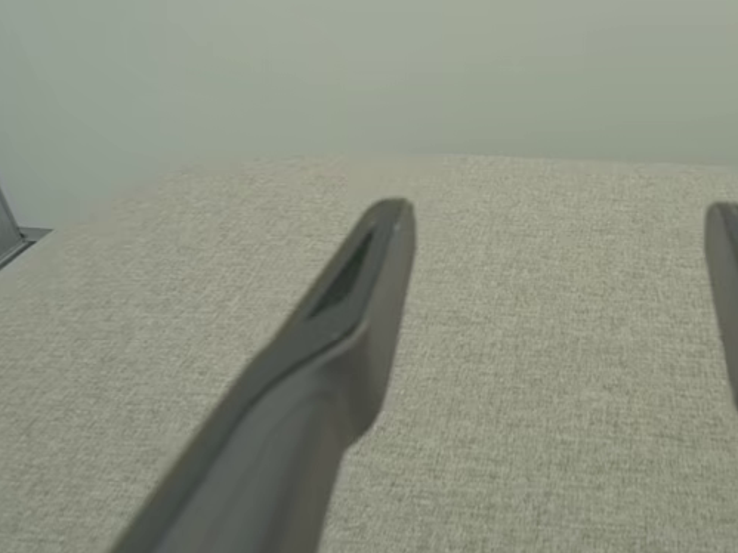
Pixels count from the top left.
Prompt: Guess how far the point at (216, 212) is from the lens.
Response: around 0.404 meters

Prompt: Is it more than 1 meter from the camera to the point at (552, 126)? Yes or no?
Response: no

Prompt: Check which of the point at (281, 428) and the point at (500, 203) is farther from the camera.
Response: the point at (500, 203)

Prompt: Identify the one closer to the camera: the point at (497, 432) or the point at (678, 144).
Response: the point at (497, 432)

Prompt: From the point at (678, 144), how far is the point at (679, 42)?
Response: around 0.104 meters

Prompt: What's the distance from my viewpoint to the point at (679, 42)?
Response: around 0.594 meters

